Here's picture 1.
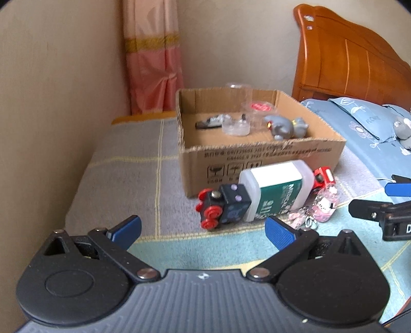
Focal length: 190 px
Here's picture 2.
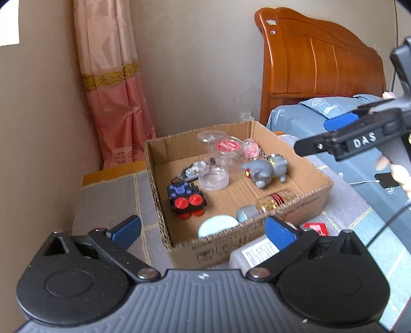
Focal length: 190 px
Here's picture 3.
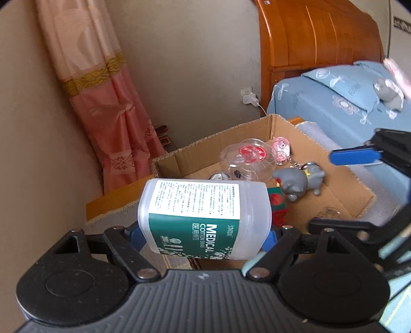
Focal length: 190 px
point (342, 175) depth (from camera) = 23.4 cm
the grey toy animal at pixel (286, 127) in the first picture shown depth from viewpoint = 29.7 cm
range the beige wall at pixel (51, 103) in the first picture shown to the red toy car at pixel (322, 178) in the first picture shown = 44.7 cm
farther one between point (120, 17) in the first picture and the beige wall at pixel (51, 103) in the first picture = point (120, 17) in the first picture
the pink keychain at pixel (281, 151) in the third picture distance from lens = 31.6 cm
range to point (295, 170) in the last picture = 25.7 cm
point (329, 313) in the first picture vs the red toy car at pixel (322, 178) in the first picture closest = point (329, 313) in the first picture
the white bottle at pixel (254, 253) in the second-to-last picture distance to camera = 18.6 cm
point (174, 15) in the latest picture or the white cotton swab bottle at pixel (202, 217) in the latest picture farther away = point (174, 15) in the latest picture
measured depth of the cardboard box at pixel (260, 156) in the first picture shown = 22.2 cm
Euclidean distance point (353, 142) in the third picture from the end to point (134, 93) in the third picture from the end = 95.5 cm
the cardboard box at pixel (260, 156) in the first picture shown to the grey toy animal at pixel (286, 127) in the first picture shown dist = 11.9 cm
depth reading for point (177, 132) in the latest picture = 108.2 cm
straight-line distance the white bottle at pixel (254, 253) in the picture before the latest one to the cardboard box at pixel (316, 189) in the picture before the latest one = 12.5 cm
